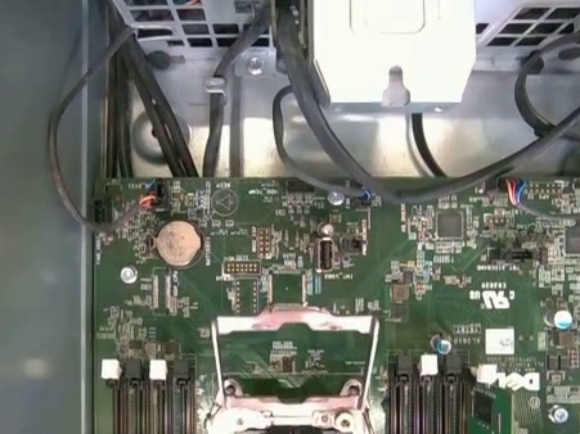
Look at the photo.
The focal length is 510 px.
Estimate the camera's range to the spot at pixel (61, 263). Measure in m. 0.200
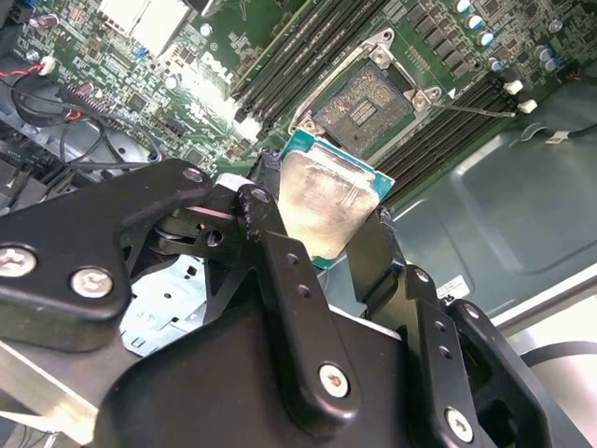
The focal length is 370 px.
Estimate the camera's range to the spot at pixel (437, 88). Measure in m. 0.270
